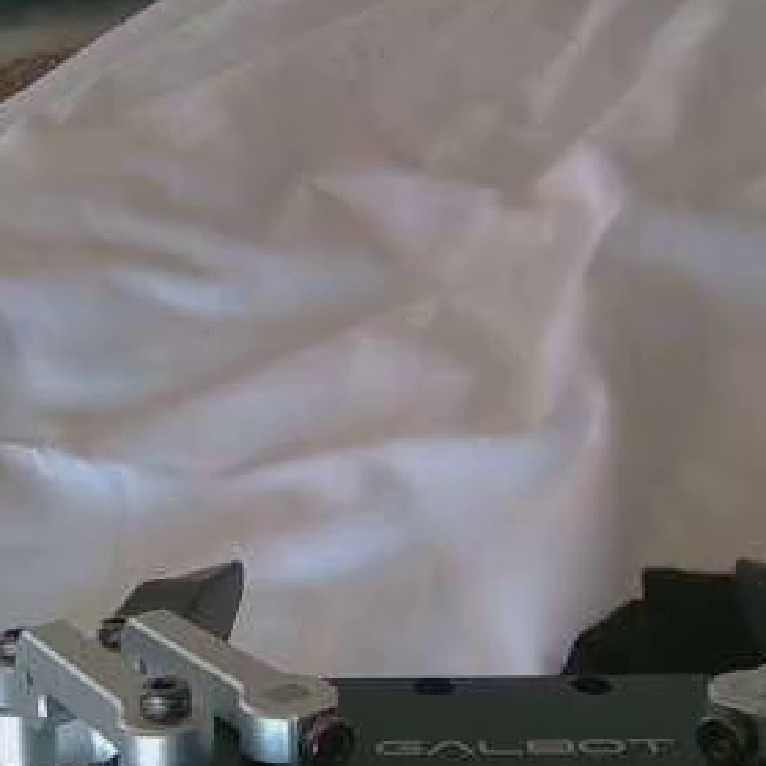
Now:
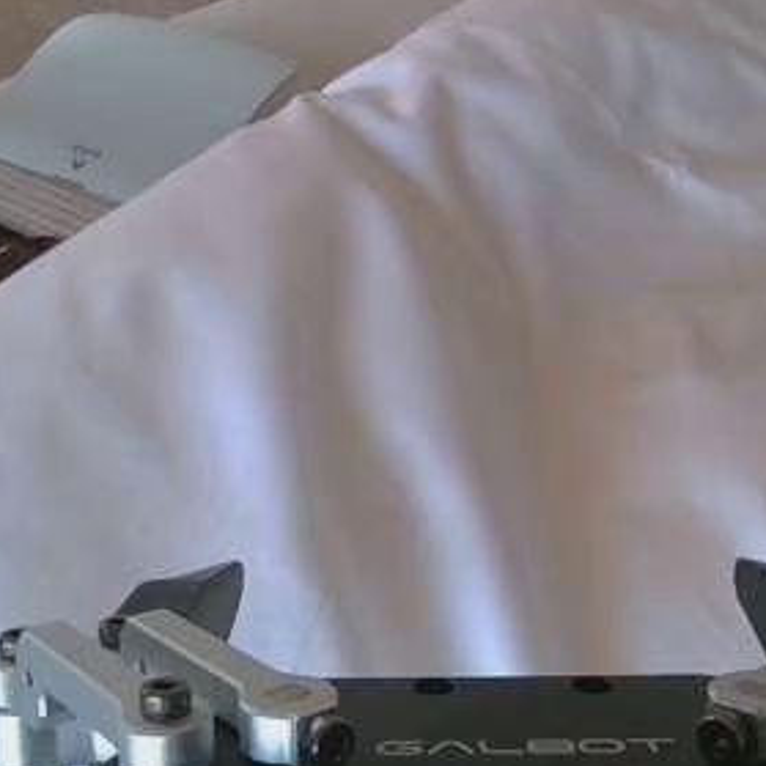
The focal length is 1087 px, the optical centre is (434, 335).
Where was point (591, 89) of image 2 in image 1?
out of view
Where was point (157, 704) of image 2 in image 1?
on the gripper
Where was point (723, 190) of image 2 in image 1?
[114, 453]
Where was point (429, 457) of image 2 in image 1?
out of view
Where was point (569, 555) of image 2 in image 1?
out of view
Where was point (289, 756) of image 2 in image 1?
moved
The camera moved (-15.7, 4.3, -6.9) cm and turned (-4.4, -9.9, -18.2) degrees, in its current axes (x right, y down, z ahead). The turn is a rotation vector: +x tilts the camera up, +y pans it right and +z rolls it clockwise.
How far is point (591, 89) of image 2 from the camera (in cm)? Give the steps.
In image 1: out of view, so can't triangulate
Depth ~ 42.8 cm
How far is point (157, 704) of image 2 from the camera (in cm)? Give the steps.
In image 1: it moves with the camera, so can't triangulate
Depth ~ 11.8 cm
